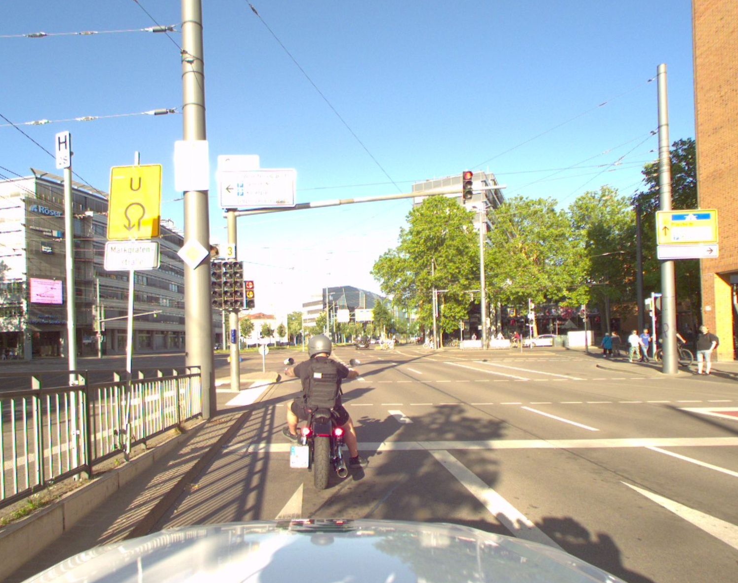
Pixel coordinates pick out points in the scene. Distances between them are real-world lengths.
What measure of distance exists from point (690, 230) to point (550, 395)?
1121 cm

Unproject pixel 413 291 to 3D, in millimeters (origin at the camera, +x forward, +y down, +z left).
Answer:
(67040, 184, -5535)

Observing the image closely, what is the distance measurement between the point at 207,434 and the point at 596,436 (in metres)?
5.87

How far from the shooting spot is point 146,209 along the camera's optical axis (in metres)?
5.30

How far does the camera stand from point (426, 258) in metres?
63.4

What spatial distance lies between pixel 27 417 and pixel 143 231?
271 centimetres

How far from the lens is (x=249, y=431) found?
7.56m

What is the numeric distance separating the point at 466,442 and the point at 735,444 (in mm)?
3595

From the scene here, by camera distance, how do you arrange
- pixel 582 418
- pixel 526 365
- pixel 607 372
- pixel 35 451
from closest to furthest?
pixel 35 451
pixel 582 418
pixel 607 372
pixel 526 365

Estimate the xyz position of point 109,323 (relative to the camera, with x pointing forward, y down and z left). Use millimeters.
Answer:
(70972, 4880, 41203)

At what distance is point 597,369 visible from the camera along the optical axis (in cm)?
2223

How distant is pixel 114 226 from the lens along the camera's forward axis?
17.2 feet

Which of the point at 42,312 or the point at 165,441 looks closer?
the point at 165,441

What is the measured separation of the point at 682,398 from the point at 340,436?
10.7m

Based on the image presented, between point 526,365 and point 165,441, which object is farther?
point 526,365

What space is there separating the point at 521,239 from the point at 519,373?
4716cm

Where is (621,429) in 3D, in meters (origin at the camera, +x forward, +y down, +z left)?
(8.23, 2.25, -4.04)

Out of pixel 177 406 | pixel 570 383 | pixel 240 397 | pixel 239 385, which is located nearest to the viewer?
pixel 177 406

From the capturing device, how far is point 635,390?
46.4 feet

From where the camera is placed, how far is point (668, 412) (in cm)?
1013

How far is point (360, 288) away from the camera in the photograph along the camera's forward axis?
3785 centimetres

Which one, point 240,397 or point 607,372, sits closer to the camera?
point 240,397

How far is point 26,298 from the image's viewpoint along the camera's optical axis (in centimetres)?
5863
